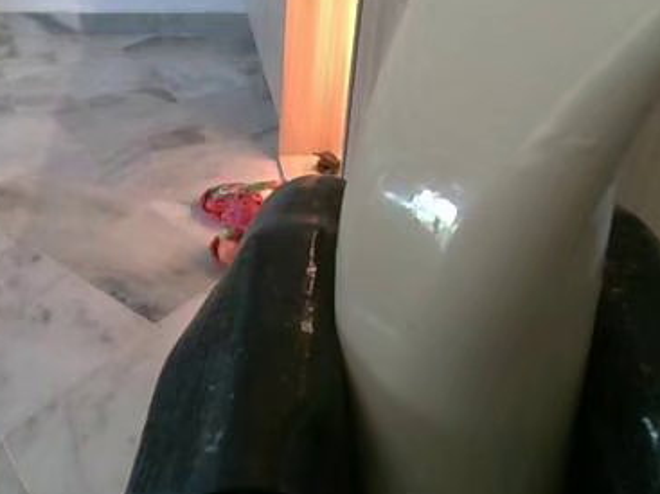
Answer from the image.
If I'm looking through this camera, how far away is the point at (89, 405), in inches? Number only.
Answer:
42.4
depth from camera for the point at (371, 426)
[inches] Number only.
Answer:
2.4
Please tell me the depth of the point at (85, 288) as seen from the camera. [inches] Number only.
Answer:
50.9
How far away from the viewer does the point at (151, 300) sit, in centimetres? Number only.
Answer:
128.0
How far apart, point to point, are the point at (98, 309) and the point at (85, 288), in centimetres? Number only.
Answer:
6.5
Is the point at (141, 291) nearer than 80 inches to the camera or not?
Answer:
Yes.
